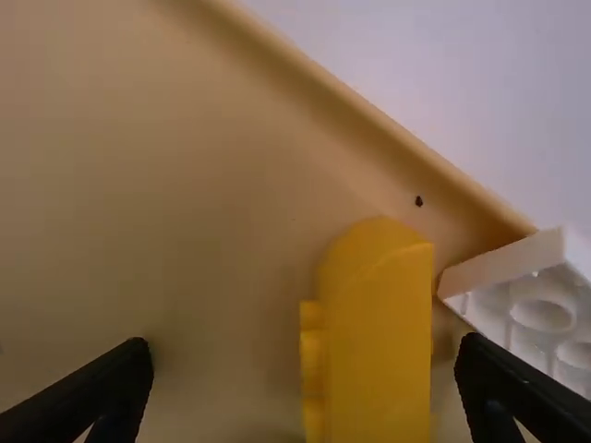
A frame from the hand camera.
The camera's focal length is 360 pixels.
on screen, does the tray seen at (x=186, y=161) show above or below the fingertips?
above
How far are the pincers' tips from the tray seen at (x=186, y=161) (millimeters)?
59 mm
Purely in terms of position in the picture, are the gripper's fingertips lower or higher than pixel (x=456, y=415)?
higher
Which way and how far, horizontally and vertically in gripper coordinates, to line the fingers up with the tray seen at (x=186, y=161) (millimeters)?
30 mm to the left and 47 mm up
